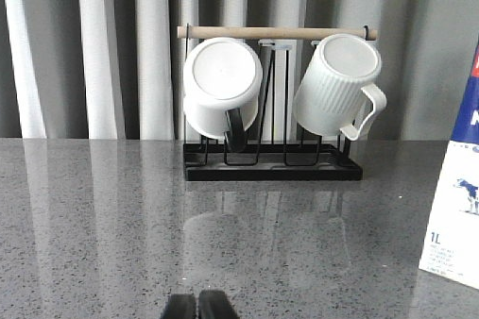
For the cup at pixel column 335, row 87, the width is 10 cm.
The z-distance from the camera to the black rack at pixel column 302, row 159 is 65 cm.
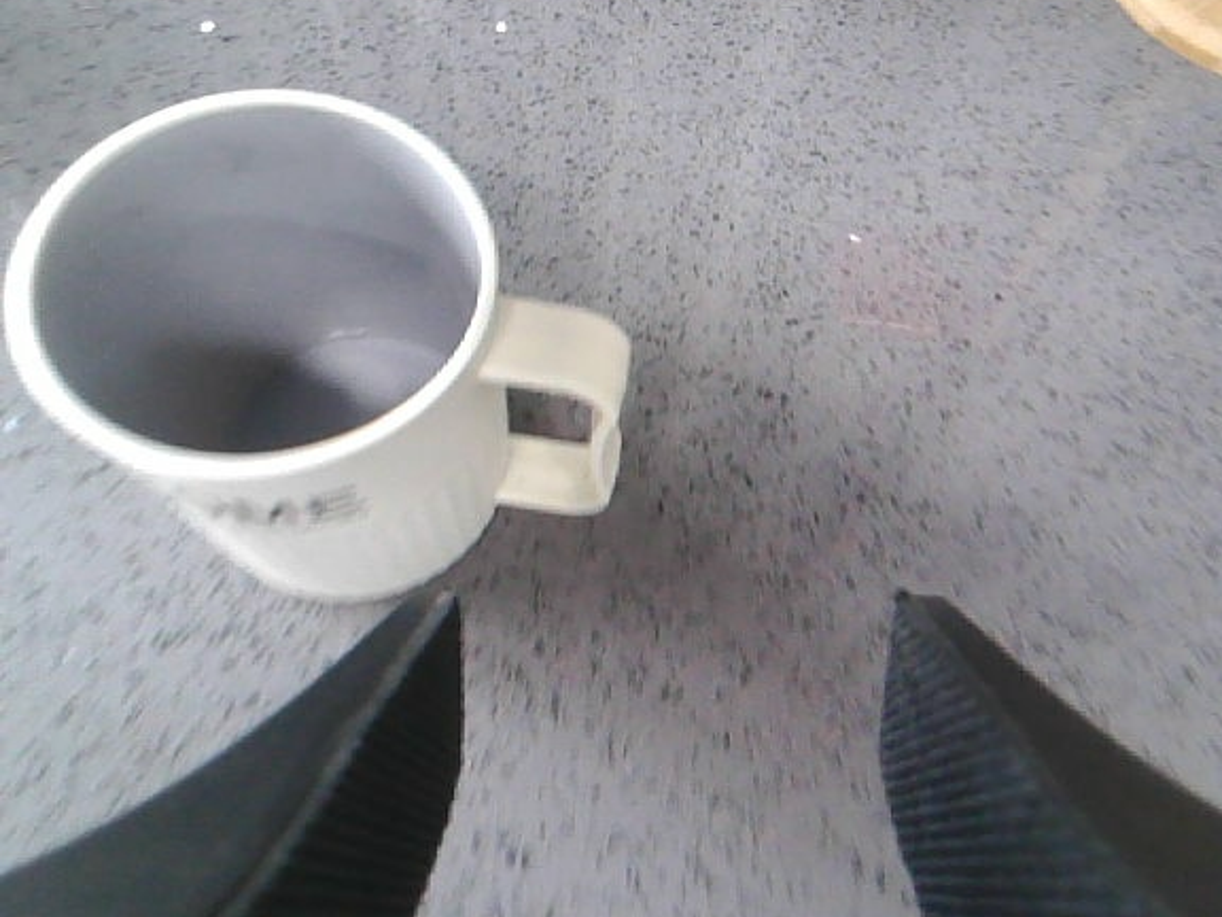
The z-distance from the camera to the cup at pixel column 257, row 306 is 25 cm.
